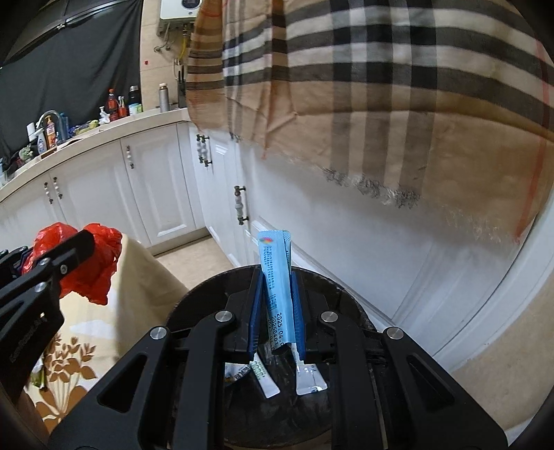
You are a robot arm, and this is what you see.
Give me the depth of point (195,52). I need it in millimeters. 336 mm
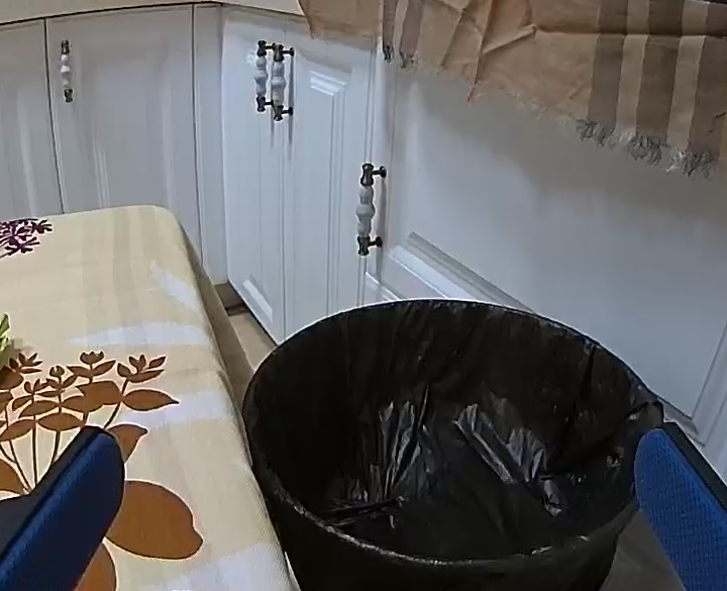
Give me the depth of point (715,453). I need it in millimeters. 428 mm
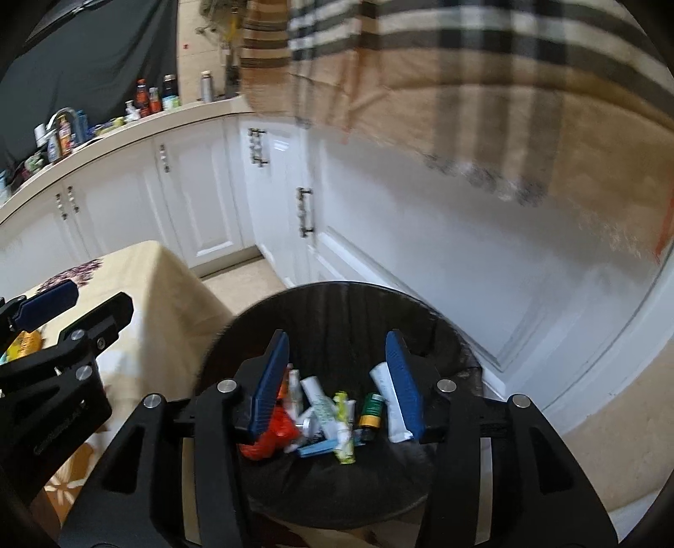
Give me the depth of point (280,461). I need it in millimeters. 232 mm
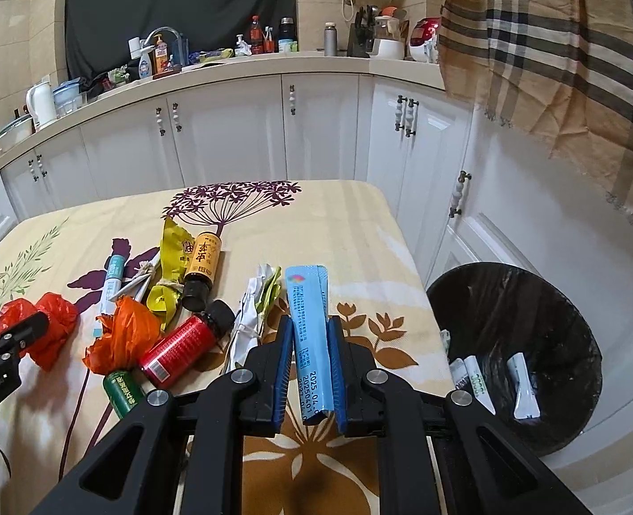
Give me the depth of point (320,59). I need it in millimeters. 807 mm
